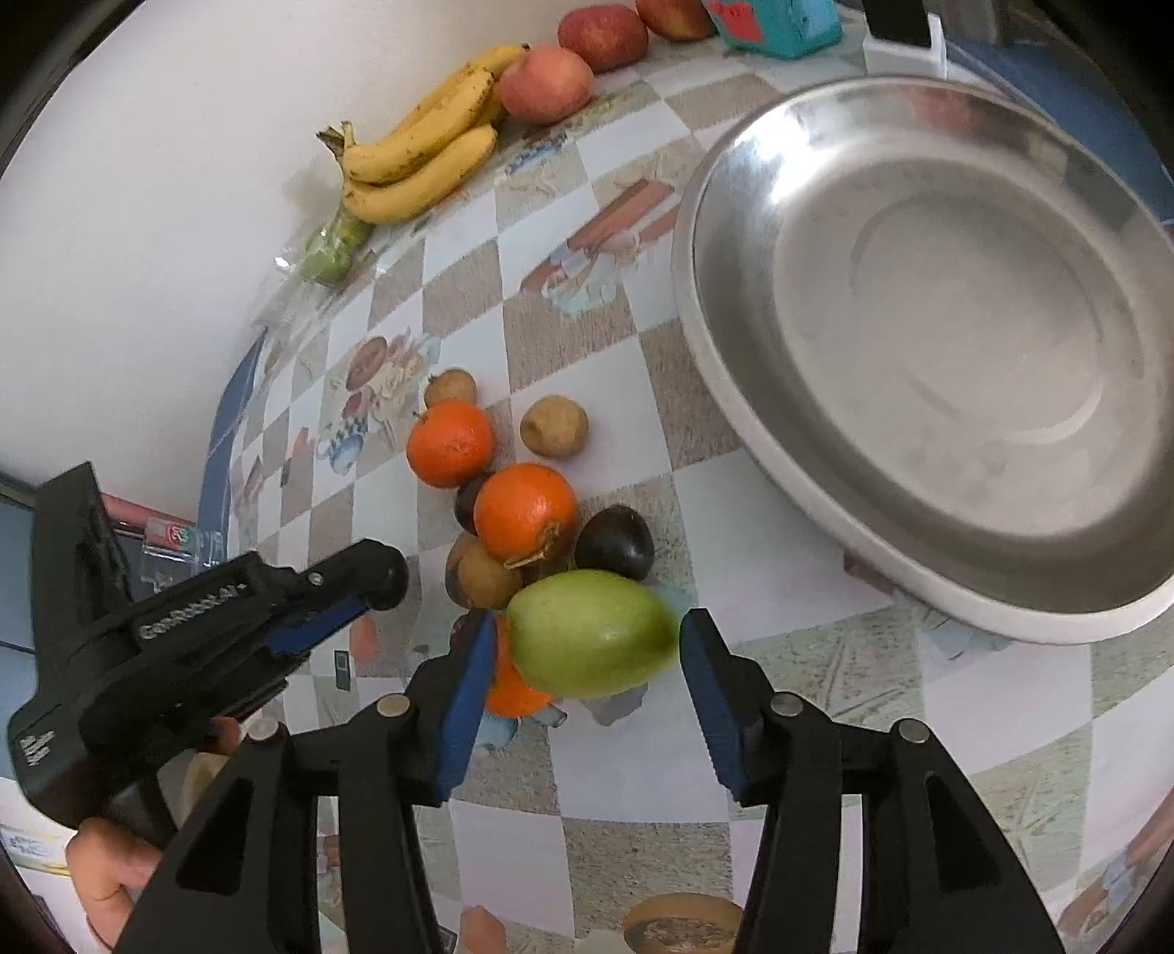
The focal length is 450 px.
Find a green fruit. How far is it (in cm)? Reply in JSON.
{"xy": [588, 634], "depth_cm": 10.8}
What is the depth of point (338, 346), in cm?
32.7
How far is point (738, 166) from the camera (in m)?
0.134
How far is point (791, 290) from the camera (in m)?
0.141
